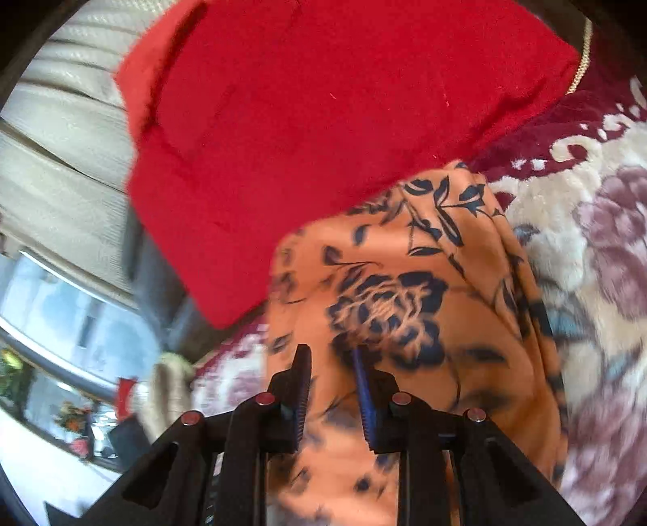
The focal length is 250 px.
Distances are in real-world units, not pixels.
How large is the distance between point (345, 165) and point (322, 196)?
0.178 ft

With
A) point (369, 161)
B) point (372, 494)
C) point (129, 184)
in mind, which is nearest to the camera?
point (372, 494)

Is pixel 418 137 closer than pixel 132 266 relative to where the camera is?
Yes

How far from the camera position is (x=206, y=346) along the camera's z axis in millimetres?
645

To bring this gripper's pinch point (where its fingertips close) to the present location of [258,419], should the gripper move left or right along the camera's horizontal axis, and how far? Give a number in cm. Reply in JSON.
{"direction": "left", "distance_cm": 2.4}

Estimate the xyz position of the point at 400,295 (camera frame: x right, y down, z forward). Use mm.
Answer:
(43, 7, 144)

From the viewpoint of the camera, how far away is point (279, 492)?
0.400 feet

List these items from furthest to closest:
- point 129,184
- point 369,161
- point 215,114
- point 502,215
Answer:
point 129,184, point 215,114, point 369,161, point 502,215

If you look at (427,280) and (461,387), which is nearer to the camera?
(461,387)

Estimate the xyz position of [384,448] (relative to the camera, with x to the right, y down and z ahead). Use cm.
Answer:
(1.8, 5.2, 6.5)

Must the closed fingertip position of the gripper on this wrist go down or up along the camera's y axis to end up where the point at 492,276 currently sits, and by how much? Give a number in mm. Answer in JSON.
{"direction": "up", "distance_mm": 41}

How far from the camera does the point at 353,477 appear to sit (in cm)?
10.1

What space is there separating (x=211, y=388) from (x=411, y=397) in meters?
0.571

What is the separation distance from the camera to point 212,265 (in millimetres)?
472

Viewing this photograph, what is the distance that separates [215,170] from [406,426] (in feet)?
1.507

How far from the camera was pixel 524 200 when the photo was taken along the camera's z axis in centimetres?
14.5

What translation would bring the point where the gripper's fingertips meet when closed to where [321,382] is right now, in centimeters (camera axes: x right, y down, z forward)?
(-0.5, 2.2, 1.3)

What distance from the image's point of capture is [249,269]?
17.40 inches

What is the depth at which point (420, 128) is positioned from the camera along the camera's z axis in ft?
0.736

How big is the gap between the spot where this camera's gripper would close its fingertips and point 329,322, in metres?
0.041

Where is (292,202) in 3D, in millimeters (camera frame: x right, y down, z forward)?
(-52, -120, 347)

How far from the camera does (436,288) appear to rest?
12.9 cm

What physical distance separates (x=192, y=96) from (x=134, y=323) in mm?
1250

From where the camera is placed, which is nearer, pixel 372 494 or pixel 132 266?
pixel 372 494

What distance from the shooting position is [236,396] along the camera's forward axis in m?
0.367

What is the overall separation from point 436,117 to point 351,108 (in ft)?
0.337

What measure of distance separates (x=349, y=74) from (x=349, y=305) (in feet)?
0.919
